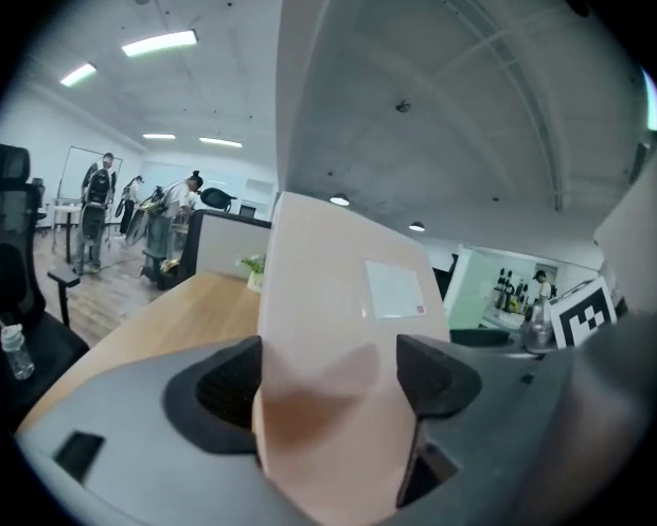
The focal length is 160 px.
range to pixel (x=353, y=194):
17.6 feet
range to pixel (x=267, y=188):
14.2 feet
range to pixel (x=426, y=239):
18.5 feet
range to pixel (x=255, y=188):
13.8 feet
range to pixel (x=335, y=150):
10.9 feet
